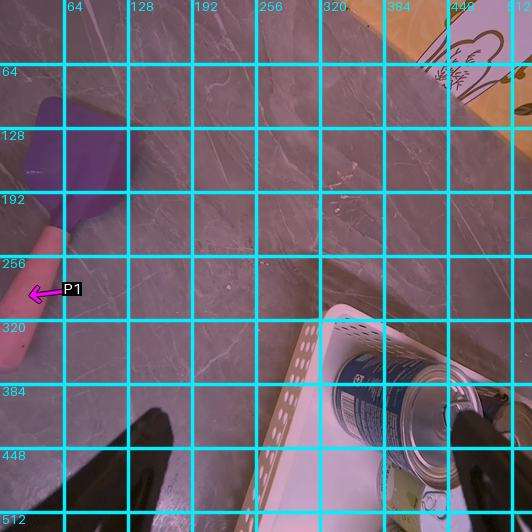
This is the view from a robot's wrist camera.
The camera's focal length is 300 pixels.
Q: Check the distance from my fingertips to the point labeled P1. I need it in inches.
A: 9.3 inches
